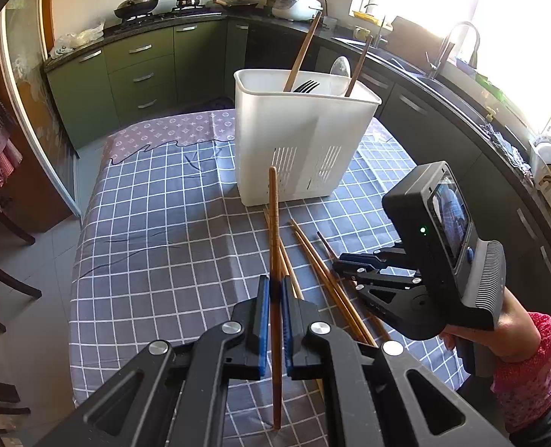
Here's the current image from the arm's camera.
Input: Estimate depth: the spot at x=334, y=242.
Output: It's 28.5 centimeters away.
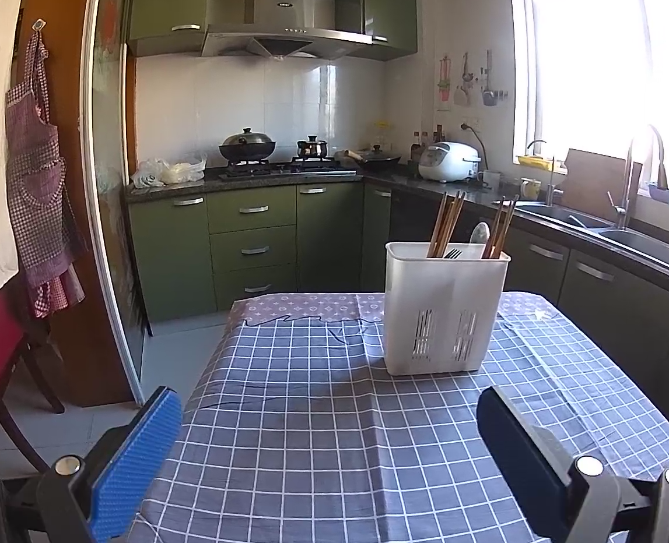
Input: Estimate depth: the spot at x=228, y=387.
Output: It's 40.8 centimeters away.
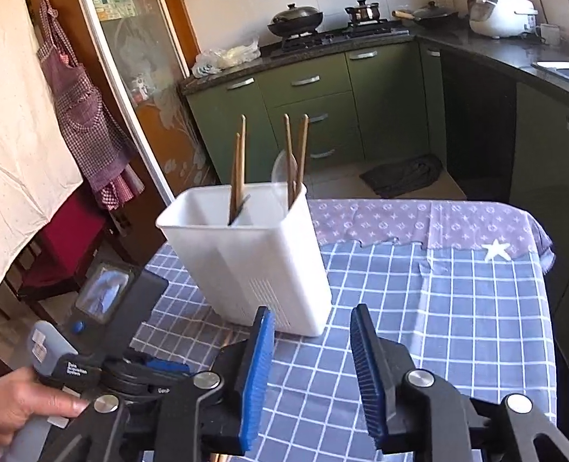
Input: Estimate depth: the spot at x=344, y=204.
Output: It's 52.1 centimeters away.
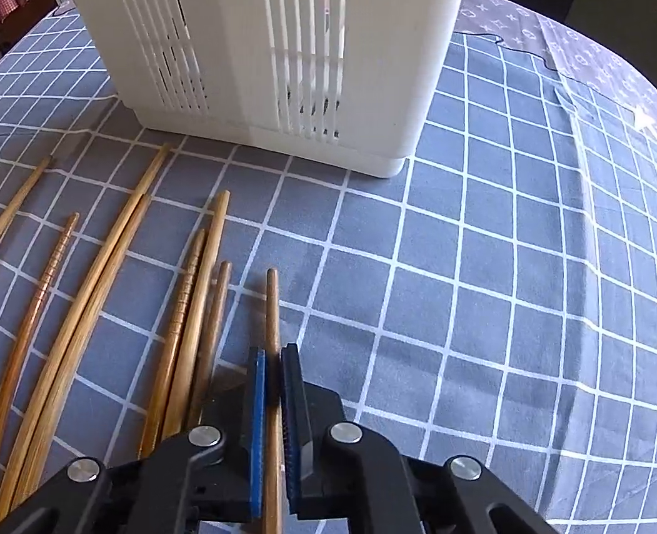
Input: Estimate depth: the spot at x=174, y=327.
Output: It's 12.8 centimeters away.
